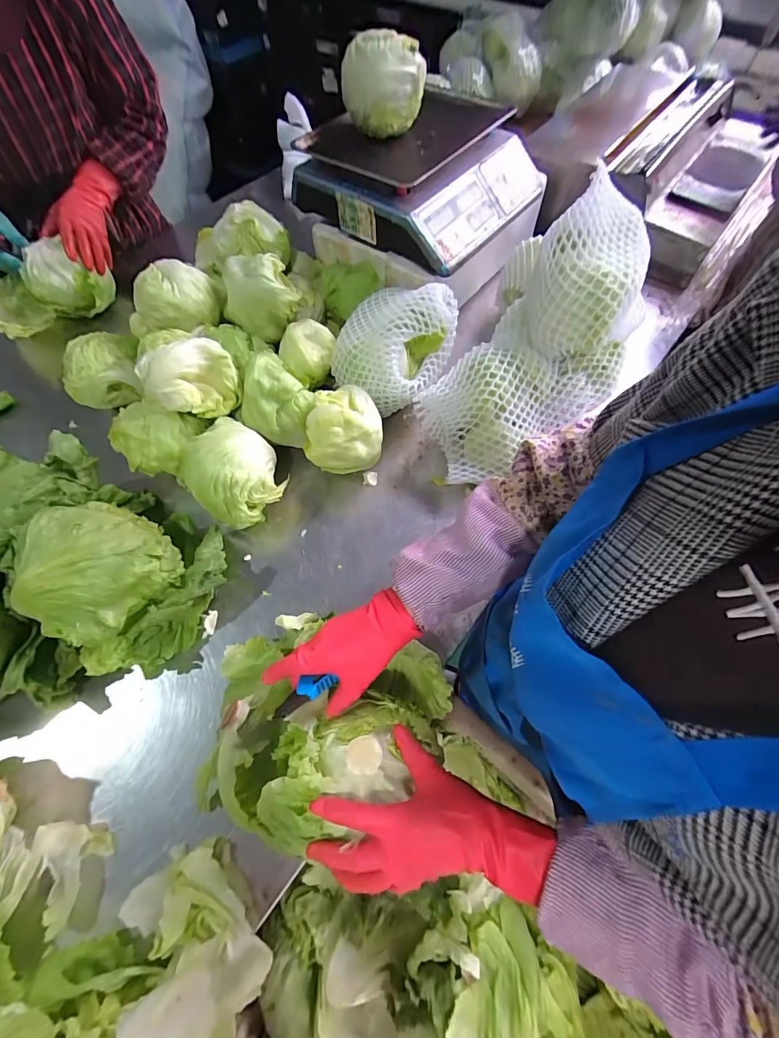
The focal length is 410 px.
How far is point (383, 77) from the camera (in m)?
0.647
